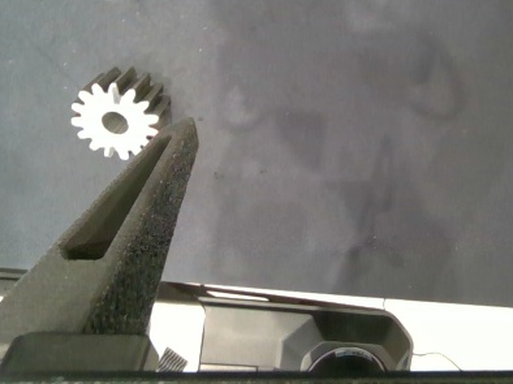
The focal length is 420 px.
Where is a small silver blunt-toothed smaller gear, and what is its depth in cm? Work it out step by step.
Pixel: (121, 106)
Edges: (89, 141), (150, 80)
Apparent span = √((150 - 89)² + (141 - 80)²) = 86 px
Actual span ≈ 5.2 cm
Distance from the camera = focal length × actual span / apparent span = 420 × 5.2 / 86 = 25.4 cm
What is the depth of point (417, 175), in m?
0.32
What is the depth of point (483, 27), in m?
0.26
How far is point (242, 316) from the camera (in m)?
0.45
